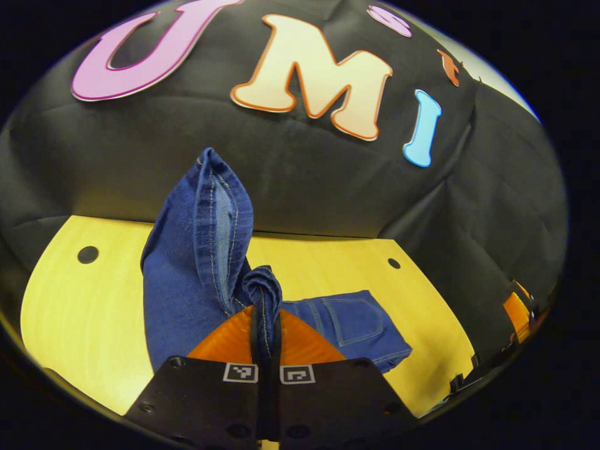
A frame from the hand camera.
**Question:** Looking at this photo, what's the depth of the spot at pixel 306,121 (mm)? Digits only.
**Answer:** 341

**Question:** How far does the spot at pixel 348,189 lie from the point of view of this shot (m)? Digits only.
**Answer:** 0.500

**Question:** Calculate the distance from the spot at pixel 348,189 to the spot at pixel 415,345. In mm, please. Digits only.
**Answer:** 481

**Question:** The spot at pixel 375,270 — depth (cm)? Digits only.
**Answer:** 55.1

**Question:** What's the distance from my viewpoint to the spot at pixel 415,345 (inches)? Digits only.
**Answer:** 13.1

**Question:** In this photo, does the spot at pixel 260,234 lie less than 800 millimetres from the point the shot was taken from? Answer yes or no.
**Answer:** Yes

